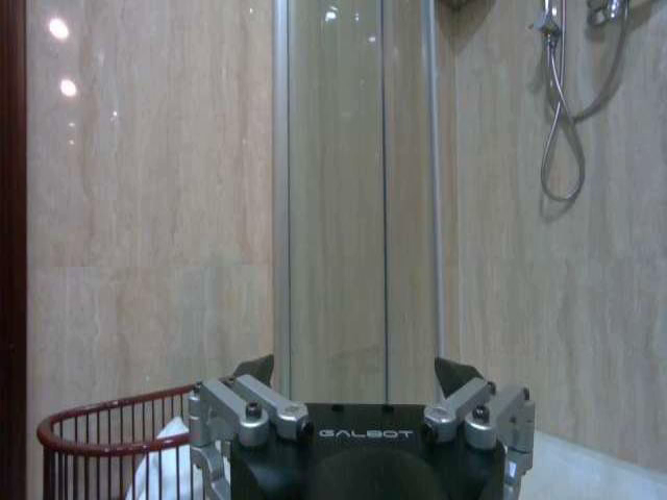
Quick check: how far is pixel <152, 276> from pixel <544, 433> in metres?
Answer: Approximately 1.263 m
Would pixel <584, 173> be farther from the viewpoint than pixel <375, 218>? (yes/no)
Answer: Yes
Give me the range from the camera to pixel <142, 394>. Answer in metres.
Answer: Approximately 0.725 m
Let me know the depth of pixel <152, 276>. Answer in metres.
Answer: Approximately 0.744 m
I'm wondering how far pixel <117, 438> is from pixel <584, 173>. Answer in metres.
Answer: Approximately 1.392 m
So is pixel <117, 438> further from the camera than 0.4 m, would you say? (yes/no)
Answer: Yes
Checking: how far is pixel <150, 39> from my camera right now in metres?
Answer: Approximately 0.750 m
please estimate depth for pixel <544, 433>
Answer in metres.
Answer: Approximately 1.159 m
